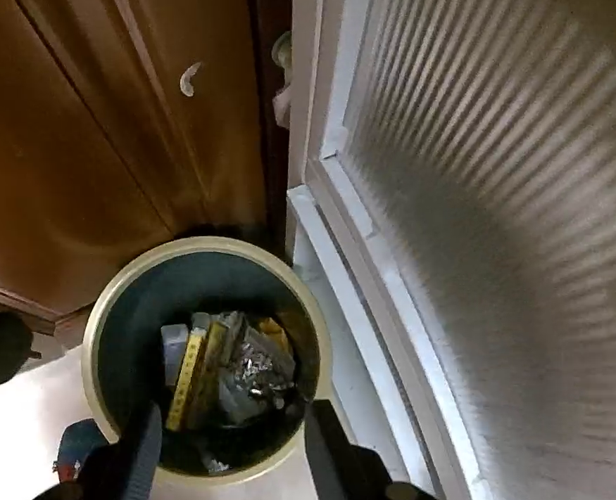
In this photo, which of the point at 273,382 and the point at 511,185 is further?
the point at 273,382

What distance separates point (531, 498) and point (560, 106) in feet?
0.495

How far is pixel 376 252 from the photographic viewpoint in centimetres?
20.7

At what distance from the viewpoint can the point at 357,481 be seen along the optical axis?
8.2cm

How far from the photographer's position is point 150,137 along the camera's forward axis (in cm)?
25.4

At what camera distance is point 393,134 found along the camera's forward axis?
15.9 centimetres

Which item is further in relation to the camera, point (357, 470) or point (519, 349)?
point (519, 349)

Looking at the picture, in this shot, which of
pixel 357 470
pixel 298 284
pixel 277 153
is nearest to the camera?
pixel 357 470

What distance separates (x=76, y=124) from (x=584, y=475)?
0.280m

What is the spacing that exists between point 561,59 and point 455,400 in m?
0.160

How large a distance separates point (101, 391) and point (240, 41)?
1.080 ft

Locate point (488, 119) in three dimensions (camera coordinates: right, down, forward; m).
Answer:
(0.049, -0.035, 0.105)

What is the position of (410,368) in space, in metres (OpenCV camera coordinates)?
(0.053, 0.058, 0.209)

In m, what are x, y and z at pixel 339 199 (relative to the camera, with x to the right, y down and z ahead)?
(0.016, -0.026, 0.218)

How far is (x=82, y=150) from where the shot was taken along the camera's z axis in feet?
0.759

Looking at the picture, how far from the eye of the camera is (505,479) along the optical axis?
0.160 meters

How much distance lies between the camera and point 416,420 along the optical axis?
0.228 meters

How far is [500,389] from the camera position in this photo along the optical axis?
0.151 metres

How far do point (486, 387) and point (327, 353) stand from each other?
0.757 feet

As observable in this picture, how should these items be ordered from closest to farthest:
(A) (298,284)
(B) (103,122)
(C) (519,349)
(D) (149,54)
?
(C) (519,349) → (D) (149,54) → (B) (103,122) → (A) (298,284)

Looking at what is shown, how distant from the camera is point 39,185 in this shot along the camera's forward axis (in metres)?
0.236

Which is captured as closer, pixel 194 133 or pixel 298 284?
pixel 194 133

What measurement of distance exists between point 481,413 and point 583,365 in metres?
0.081
